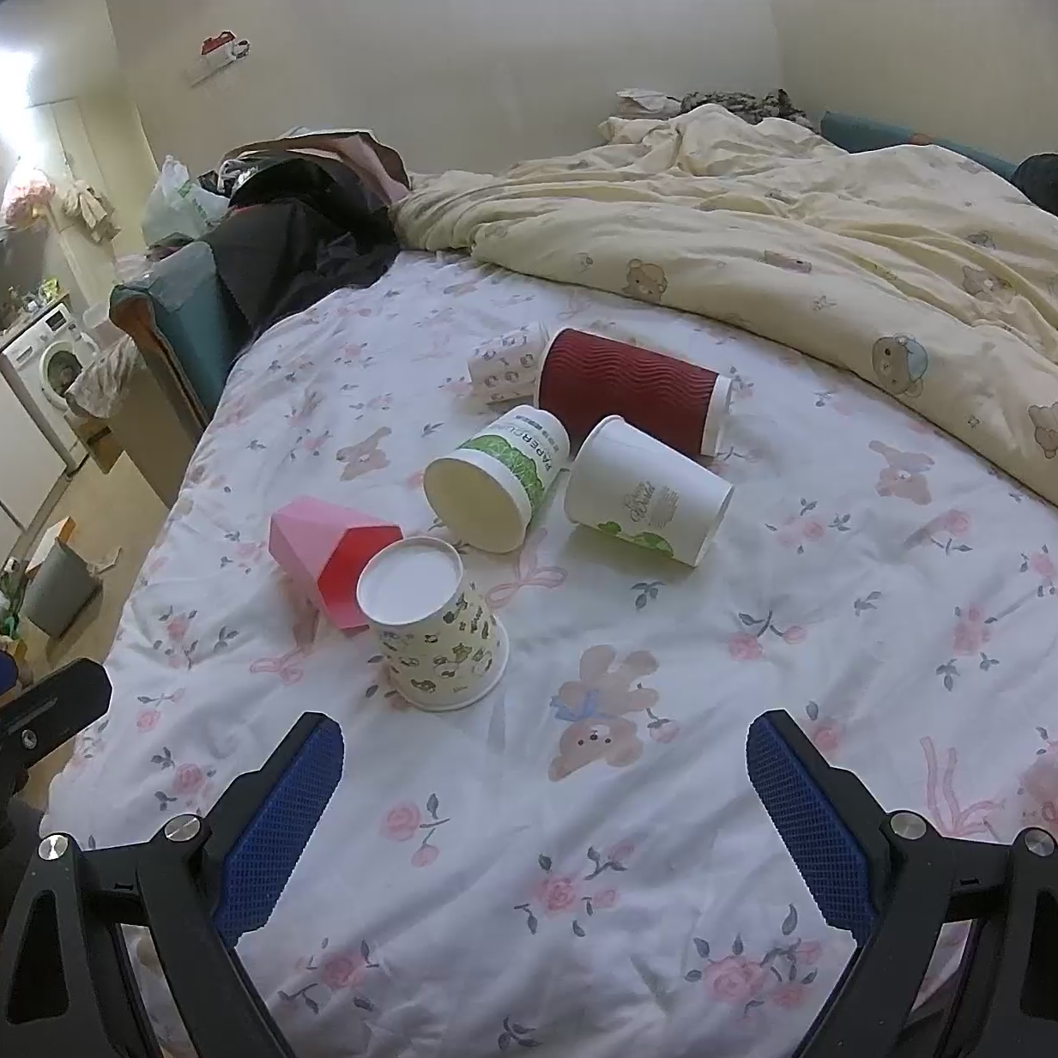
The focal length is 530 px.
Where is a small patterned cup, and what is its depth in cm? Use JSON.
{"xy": [506, 361], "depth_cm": 40.6}
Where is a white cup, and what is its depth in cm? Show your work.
Location: (648, 494)
Edges: (575, 458), (716, 530)
Apparent size = √((716 − 575)² + (530 − 458)²) = 158 px
Actual size ≈ 8.3 cm
Depth = focal length × actual size ÷ apparent size = 530 × 8.3 ÷ 158 = 27.8 cm
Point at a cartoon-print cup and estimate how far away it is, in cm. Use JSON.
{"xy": [438, 636], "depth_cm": 23.1}
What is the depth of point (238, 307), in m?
0.592
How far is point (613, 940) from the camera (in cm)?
16.7
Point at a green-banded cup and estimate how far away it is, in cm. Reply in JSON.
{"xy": [502, 486], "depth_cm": 28.4}
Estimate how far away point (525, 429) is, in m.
0.316
